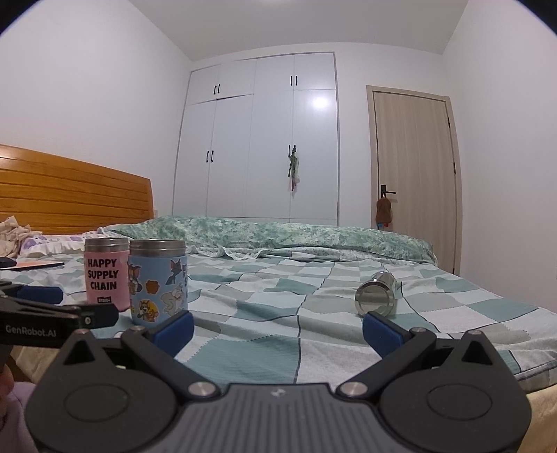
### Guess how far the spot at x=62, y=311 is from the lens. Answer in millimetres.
115 mm

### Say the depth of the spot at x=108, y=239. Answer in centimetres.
32.4 cm

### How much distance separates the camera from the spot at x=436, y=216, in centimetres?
208.2 cm

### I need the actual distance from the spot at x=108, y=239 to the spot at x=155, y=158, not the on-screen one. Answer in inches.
94.0 in

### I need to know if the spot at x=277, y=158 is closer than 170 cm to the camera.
Nope

